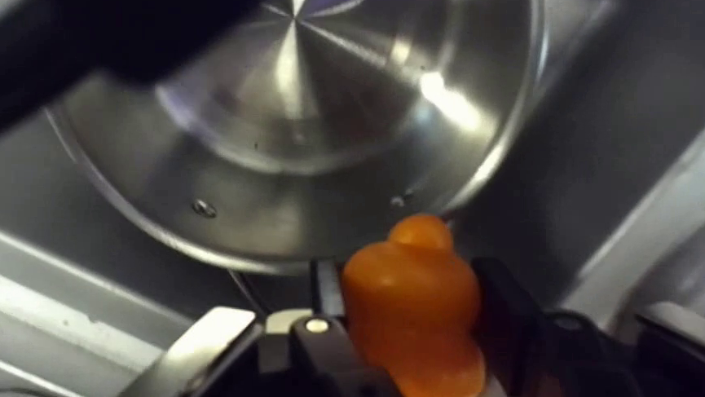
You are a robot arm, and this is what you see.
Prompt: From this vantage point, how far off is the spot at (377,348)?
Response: 14.8cm

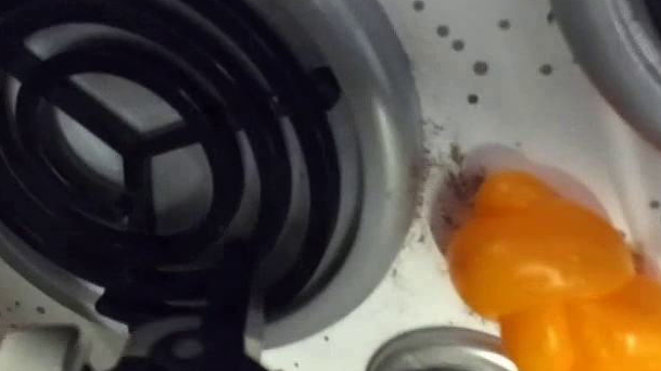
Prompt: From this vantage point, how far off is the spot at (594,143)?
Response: 16.6cm

